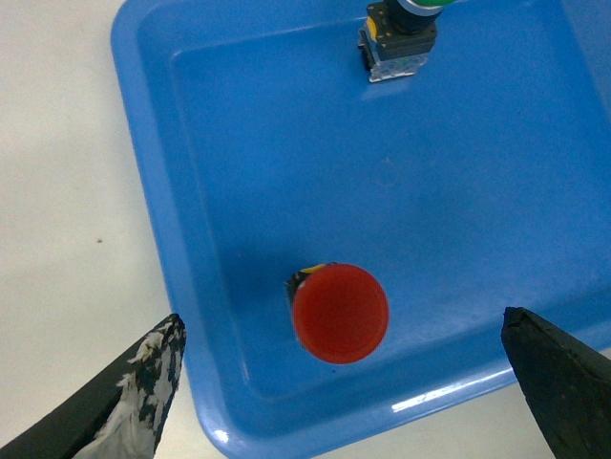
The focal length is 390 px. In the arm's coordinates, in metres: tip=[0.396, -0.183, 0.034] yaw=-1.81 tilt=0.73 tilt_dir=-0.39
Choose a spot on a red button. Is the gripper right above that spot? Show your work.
Red button: at (339, 312)
Where the gripper would land: (321, 324)
Offset right in the image ≈ 0.007 m
Offset up in the image ≈ 0.004 m
Image right, in the arm's axes = (cos(yaw), sin(yaw)) = (cos(-1.81), sin(-1.81)) = (-0.237, -0.972)
Image up, in the arm's axes = (-sin(yaw), cos(yaw)) = (0.972, -0.237)
Move = offset right · image right + offset up · image up = 0.007 · (-0.237, -0.972) + 0.004 · (0.972, -0.237) = (0.002, -0.008) m
New position = tip + move = (0.396, -0.183) + (0.002, -0.008) = (0.398, -0.191) m
Length of the move = √(0.002² + (-0.008)²) = 0.008 m
Lined up (within 0.02 m)? 0.008 < 0.02, so yes
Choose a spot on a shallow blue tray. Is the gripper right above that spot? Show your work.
Shallow blue tray: at (181, 288)
Where the gripper would land: (321, 324)
Offset right in the image ≈ -0.062 m
Offset up in the image ≈ 0.018 m
Image right, in the arm's axes = (cos(yaw), sin(yaw)) = (cos(-1.81), sin(-1.81)) = (-0.237, -0.972)
Image up, in the arm's axes = (-sin(yaw), cos(yaw)) = (0.972, -0.237)
Move = offset right · image right + offset up · image up = -0.062 · (-0.237, -0.972) + 0.018 · (0.972, -0.237) = (0.032, 0.056) m
New position = tip + move = (0.396, -0.183) + (0.032, 0.056) = (0.428, -0.127) m
Length of the move = √(0.032² + 0.056²) = 0.064 m
Lined up (within 0.02 m)? 0.064 ≥ 0.02, so no
